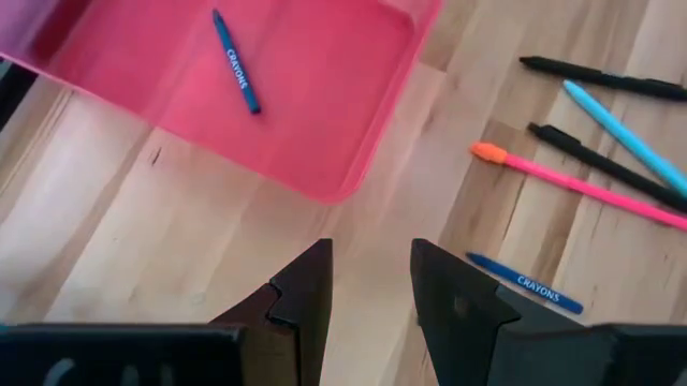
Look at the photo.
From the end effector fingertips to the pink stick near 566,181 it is 21.7 cm.
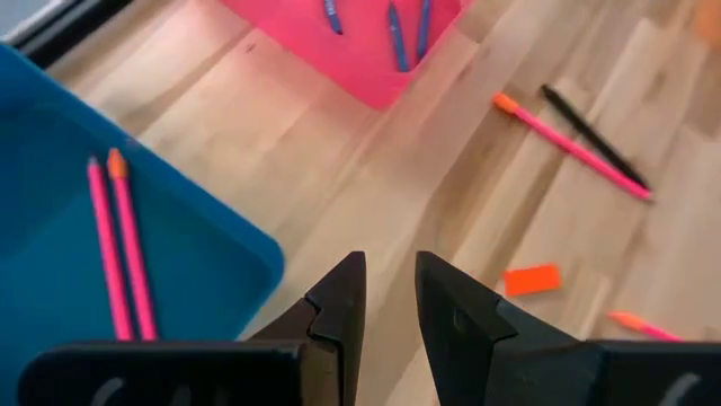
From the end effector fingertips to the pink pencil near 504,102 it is 29.9 cm.
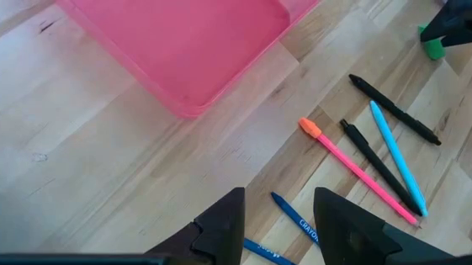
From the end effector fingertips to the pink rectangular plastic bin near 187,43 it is 20.5 cm.
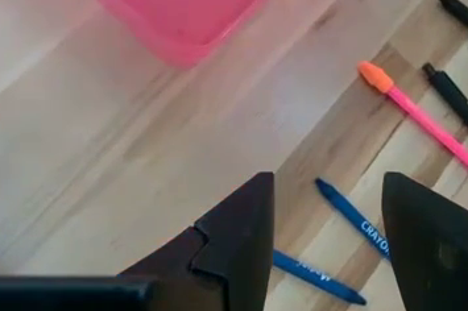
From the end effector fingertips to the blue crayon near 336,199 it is 15.5 cm.
